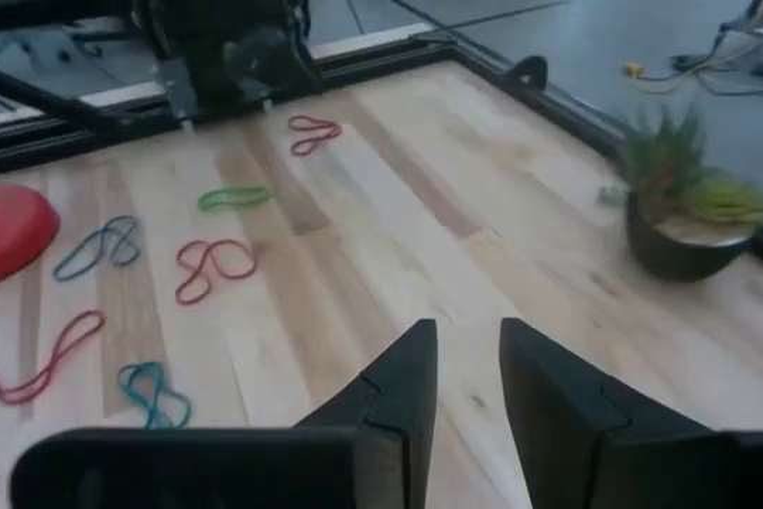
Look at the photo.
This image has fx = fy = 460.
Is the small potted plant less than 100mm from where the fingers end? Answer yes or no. No
